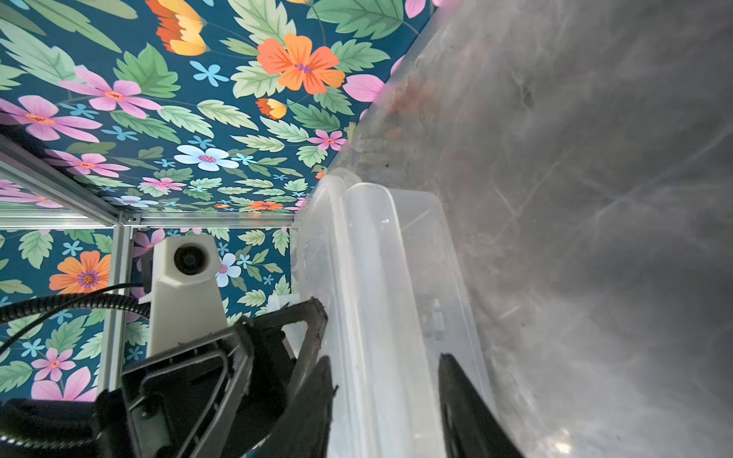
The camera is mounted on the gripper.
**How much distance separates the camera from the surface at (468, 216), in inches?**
6.3 in

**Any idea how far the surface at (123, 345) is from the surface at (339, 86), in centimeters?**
77.7 cm

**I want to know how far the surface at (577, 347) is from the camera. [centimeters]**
10.8 cm

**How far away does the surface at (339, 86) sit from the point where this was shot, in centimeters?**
28.0 cm

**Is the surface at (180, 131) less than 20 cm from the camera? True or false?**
false

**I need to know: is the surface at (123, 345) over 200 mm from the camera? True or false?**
true

